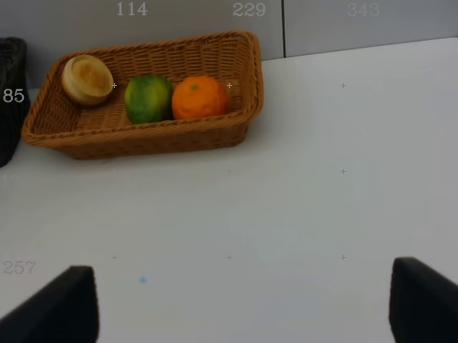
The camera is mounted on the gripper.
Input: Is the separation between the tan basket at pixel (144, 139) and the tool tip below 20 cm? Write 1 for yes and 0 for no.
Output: 0
